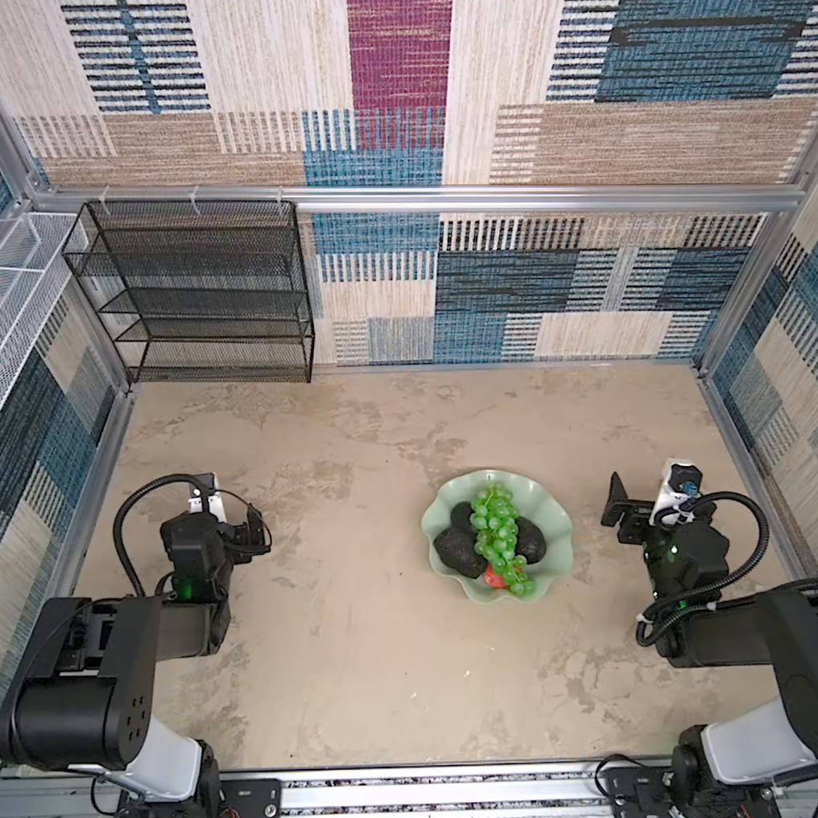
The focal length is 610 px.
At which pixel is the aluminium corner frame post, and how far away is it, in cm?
(749, 300), 112.5 cm
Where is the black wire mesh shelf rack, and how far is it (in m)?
(187, 291), 1.123 m
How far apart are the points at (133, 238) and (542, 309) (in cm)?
75.1
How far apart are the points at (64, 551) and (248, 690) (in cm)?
43.5
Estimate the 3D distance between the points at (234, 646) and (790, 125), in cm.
111.9
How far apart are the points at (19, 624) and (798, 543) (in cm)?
124.4
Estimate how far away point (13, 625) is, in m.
0.907
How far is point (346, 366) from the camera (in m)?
1.262
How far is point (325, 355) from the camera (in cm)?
124.5
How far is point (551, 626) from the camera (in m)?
0.895
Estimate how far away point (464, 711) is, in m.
0.829
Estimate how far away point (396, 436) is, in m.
1.126
